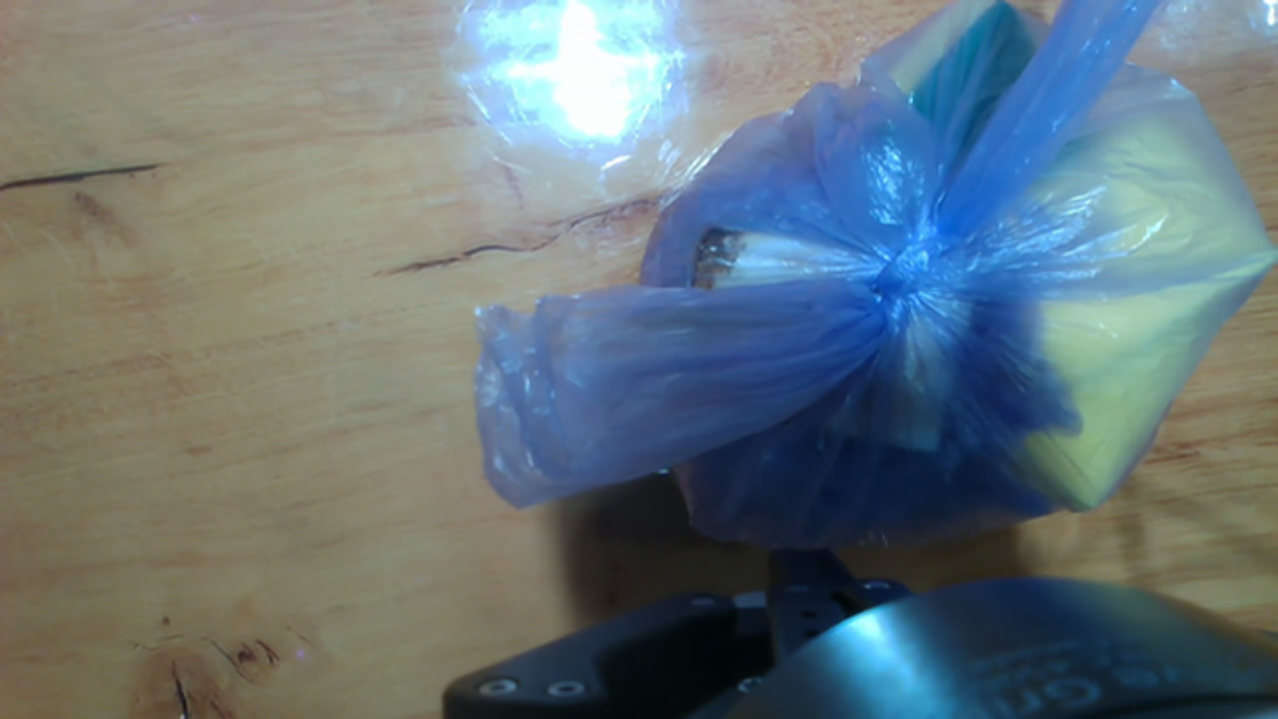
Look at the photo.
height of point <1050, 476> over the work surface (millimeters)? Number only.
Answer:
95
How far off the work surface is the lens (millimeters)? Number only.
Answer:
411
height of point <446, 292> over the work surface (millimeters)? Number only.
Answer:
0
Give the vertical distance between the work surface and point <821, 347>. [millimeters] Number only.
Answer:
148
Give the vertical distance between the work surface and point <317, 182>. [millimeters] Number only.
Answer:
0
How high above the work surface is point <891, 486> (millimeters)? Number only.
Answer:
89
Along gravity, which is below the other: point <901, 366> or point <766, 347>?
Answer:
point <901, 366>
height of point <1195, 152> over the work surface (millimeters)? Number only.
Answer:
100
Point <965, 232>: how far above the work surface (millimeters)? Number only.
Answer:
115
